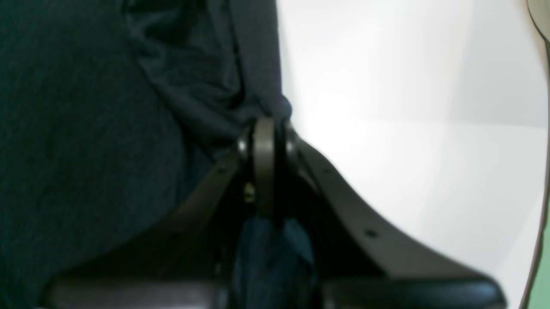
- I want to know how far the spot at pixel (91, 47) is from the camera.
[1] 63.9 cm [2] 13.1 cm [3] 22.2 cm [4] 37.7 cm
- 2
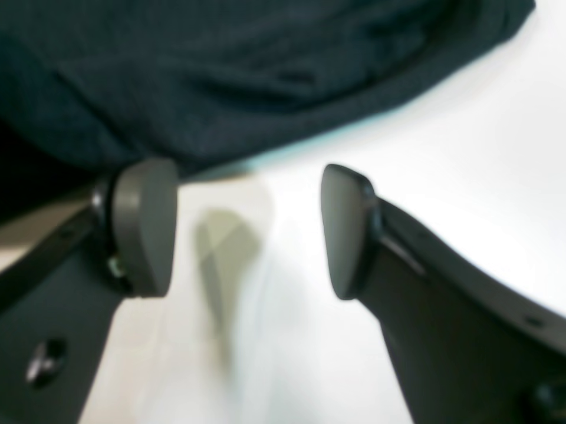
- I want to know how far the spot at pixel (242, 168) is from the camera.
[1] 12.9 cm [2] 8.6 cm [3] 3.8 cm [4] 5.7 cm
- 1
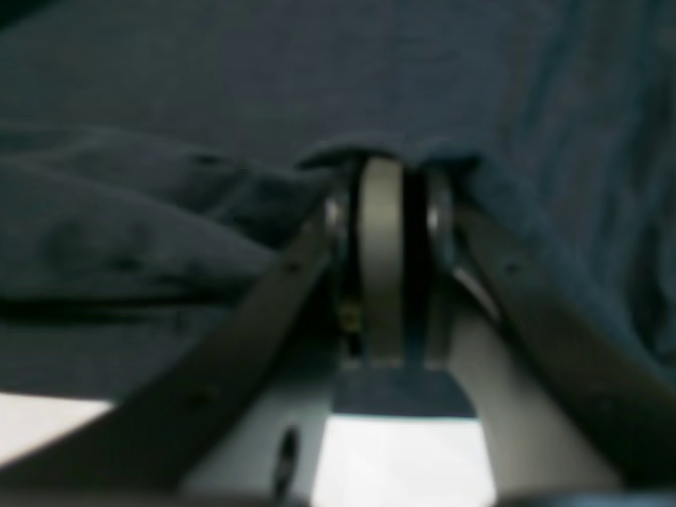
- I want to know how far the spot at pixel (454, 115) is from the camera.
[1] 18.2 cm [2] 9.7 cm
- 1
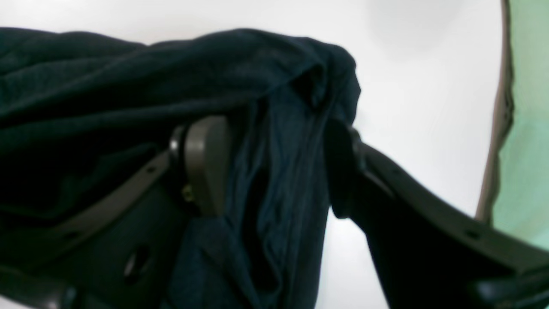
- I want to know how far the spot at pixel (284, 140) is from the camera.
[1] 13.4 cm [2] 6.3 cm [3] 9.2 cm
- 1
